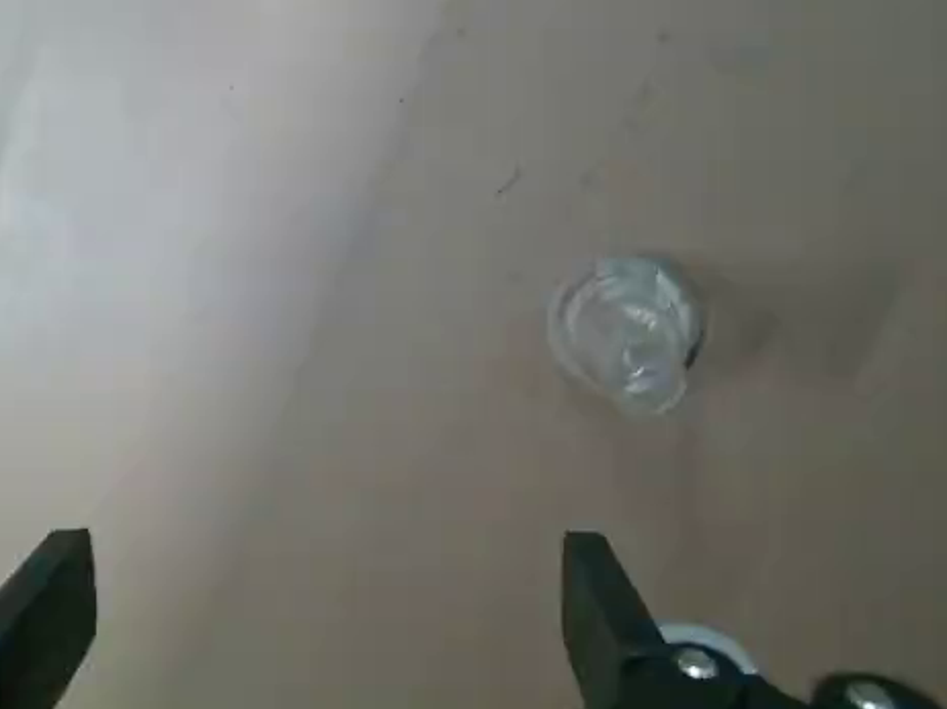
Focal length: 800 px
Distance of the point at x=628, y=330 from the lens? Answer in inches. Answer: 19.5 inches
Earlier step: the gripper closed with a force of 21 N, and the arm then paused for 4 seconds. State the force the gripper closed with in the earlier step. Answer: 21 N
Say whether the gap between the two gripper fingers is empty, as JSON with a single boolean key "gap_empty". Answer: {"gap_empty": true}
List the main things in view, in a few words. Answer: Clear shiny object, two dark gripper fingers, pale rounded item, beige-grey surface
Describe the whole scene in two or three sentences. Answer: A wrist or gripper camera looks at a mostly bare, dull beige-grey surface with a bright sheen on the left and a few small dark marks. A clear, shiny object with a rounded shape sits right of centre. Two dark gripper fingers reach in from the bottom, and part of a pale rounded item shows behind the right one.
